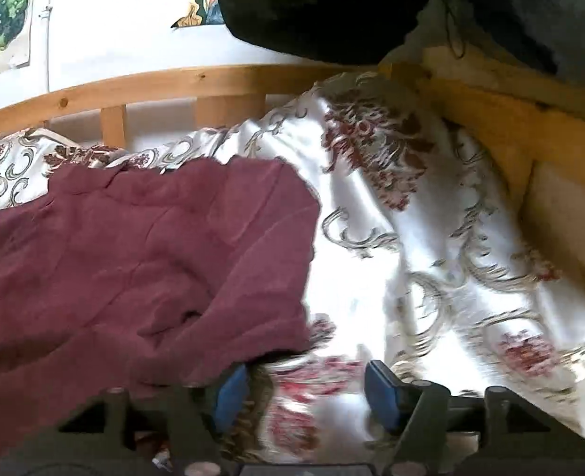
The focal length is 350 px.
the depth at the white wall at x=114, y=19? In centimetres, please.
53.9 cm
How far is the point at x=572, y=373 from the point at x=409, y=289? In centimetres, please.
12.9 cm
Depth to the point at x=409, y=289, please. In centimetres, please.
23.9 cm
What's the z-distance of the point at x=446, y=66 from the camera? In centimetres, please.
45.8 cm
